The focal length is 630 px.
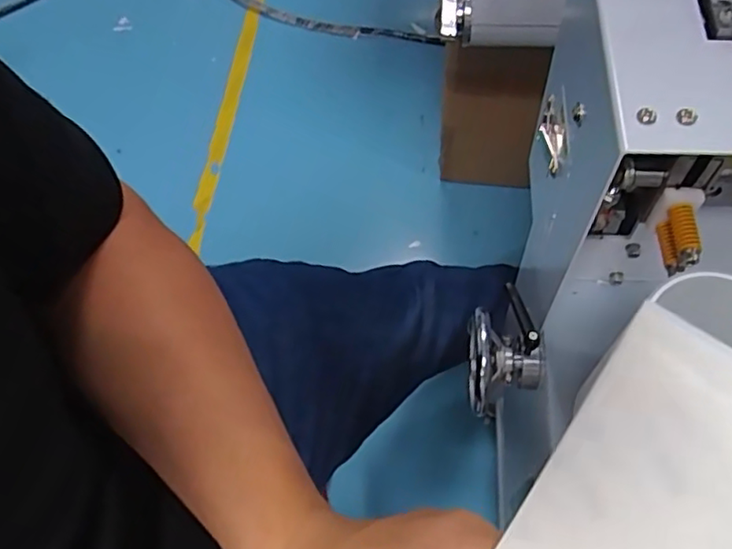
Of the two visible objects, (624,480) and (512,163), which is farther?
(512,163)

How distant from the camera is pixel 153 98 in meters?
1.59

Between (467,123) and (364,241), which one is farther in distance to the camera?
(364,241)

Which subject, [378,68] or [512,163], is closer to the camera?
[512,163]

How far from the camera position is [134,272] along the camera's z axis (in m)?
0.32

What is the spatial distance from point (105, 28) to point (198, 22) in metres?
0.24

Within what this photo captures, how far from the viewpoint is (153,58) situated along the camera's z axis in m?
1.58

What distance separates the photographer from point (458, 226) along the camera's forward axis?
51.50 inches

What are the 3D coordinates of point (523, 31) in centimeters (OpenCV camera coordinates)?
(19.8, -30.4, 76.4)

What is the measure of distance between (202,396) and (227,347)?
0.103 feet

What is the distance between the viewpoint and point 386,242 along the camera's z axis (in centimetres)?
140.6

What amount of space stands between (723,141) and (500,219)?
98.5 cm

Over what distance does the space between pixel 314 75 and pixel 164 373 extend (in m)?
1.33

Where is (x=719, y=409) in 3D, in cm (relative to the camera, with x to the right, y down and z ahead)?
(9.7, 3.7, 16.4)

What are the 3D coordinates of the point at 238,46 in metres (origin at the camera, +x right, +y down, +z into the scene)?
(-0.296, -0.540, 1.499)

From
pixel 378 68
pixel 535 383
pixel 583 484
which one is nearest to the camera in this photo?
pixel 583 484

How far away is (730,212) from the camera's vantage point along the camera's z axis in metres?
0.41

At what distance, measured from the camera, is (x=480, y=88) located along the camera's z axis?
1013 mm

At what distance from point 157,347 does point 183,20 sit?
4.769 feet

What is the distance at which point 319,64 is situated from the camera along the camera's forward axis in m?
1.52

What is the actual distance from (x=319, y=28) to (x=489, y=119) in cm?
63.7

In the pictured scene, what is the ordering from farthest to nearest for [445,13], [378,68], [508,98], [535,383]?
[378,68], [508,98], [445,13], [535,383]

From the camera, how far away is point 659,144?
293 mm
